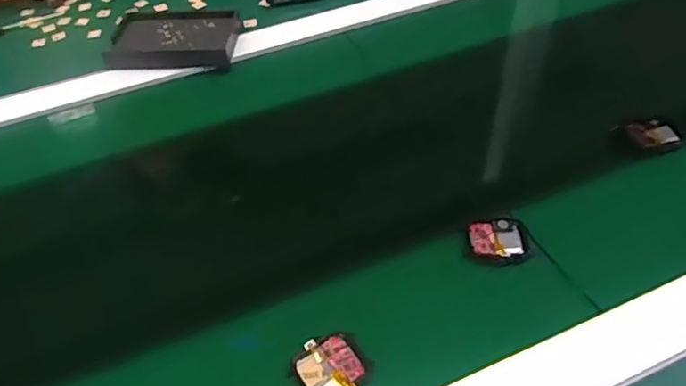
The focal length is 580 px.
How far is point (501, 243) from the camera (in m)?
0.42
